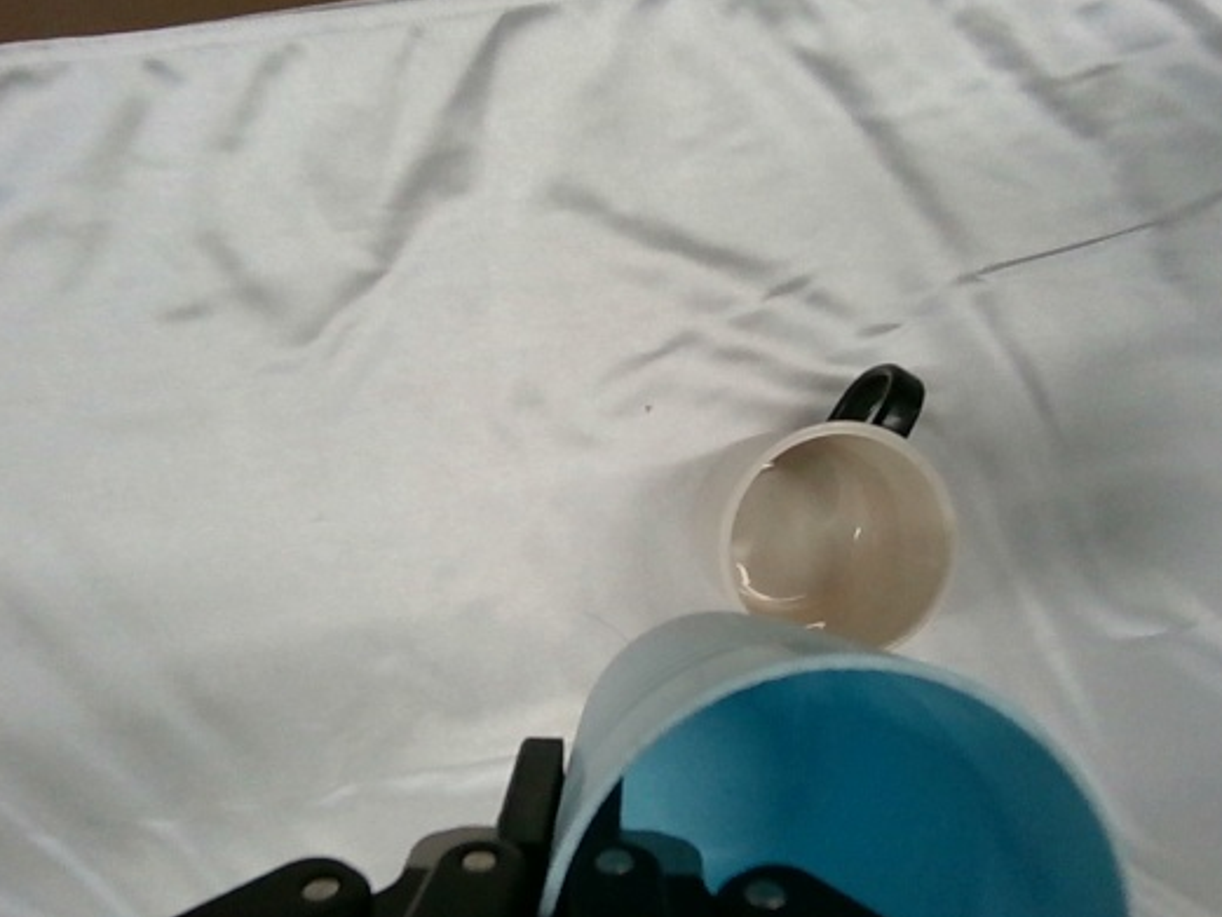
Prompt: Which side, right or left, should the arm veer to deliberately nudge the black handle?
Response: Right

Prompt: To reach the cloth near (320, 348) from the image centre, should the gripper move towards or away from the image's left edge?
Response: Towards

